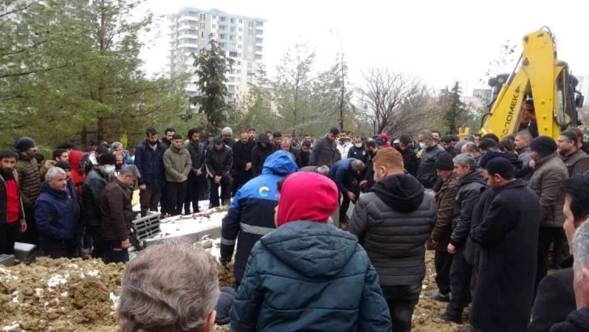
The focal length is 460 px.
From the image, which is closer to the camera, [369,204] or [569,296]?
[569,296]

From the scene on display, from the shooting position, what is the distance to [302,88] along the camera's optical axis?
29469 mm

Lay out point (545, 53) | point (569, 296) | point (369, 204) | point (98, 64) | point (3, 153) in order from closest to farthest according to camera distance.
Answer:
point (569, 296)
point (369, 204)
point (3, 153)
point (545, 53)
point (98, 64)

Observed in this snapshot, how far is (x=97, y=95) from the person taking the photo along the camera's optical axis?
54.3 feet

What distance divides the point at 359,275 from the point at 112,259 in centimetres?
468

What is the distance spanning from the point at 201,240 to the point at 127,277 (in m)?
5.88

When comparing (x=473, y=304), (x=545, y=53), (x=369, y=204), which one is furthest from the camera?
(x=545, y=53)

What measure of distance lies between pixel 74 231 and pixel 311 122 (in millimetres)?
22852

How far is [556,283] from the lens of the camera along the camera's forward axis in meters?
2.06

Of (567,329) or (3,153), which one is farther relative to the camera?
(3,153)

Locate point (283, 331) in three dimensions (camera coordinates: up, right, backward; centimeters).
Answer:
(-79, -5, -220)

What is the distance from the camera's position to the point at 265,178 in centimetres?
425

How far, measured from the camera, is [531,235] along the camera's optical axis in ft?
13.9

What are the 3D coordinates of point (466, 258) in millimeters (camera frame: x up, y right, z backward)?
(-1015, 1876, -5027)

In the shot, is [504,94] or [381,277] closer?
[381,277]

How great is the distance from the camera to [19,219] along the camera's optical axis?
22.4ft

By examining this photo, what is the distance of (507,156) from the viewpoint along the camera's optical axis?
6.71m

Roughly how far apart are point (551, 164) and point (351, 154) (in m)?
6.13

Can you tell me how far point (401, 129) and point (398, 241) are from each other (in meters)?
26.9

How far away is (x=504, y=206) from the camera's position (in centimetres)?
414

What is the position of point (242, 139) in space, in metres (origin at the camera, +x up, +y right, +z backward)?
(0.67, -1.34, -11.90)

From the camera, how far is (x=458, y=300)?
536 centimetres

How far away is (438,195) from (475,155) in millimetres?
2391
